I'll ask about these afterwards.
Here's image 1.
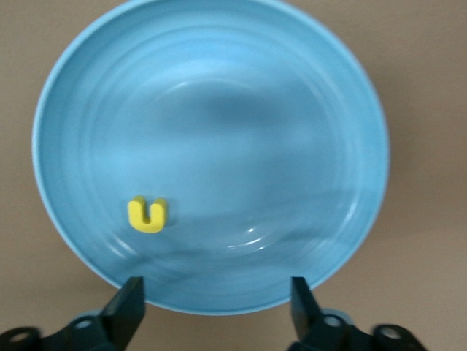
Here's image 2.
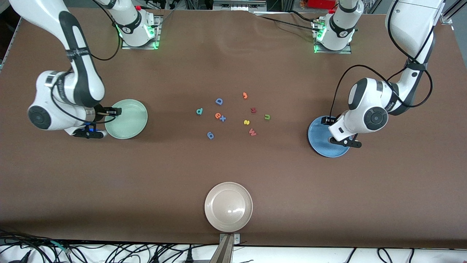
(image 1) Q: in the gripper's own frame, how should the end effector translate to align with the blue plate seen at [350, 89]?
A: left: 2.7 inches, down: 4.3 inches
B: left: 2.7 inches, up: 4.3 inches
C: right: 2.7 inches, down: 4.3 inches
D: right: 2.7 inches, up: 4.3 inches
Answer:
D
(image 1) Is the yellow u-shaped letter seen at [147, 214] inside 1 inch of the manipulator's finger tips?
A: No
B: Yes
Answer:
A
